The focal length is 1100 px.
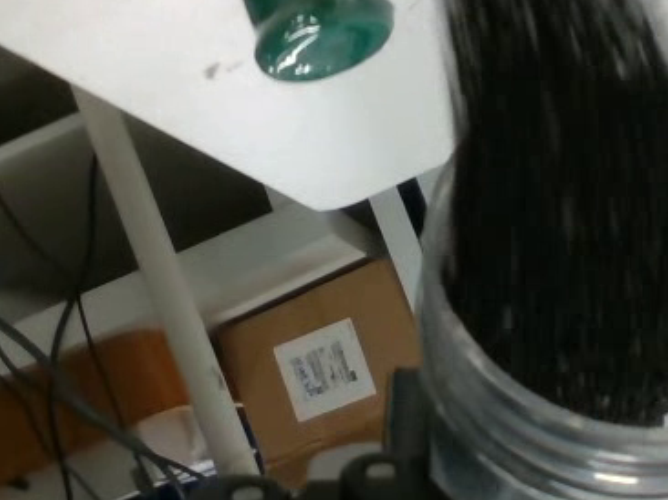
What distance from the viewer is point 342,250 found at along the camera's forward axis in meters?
1.219

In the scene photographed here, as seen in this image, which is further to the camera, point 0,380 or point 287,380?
point 287,380

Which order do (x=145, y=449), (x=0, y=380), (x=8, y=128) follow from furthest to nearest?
(x=8, y=128)
(x=0, y=380)
(x=145, y=449)

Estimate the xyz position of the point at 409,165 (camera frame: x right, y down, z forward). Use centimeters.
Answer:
(5.1, -5.7, 74.1)

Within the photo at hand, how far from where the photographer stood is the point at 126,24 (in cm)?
44.4

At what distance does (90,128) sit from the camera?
1175 millimetres

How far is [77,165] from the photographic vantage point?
1343 millimetres

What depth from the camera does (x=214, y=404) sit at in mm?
1060

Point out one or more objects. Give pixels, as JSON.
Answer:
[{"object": "jar", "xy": [643, 395]}]

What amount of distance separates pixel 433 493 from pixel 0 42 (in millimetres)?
339

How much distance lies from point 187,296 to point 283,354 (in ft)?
0.766

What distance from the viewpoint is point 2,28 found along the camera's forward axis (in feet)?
1.373

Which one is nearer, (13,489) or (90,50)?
(90,50)

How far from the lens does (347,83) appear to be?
57.0 centimetres

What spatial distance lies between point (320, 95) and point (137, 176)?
0.606 metres

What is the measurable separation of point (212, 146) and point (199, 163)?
76.5 cm

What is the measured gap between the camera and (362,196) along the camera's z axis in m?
0.766

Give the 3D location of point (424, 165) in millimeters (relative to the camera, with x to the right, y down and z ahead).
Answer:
(61, -58, 751)
